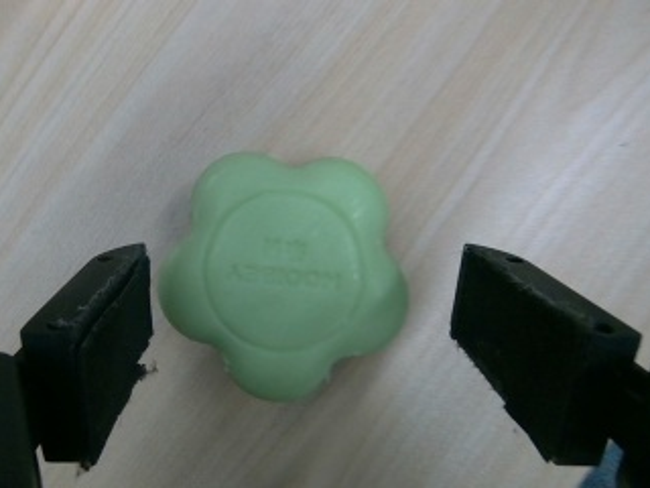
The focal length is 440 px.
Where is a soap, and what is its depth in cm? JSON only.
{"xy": [283, 287], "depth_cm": 10.6}
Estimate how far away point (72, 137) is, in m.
0.15
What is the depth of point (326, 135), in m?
0.14
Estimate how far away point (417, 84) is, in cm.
14.1
